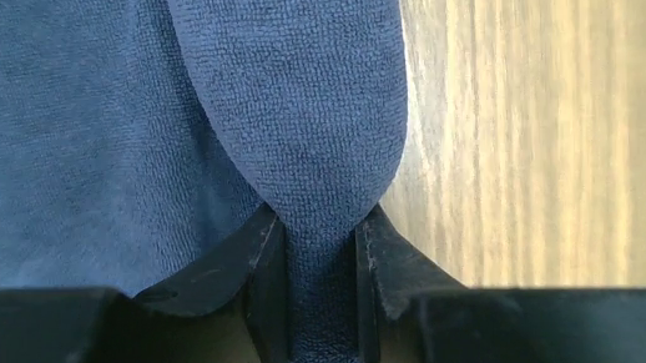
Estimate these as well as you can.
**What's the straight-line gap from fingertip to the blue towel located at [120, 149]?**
63 millimetres.

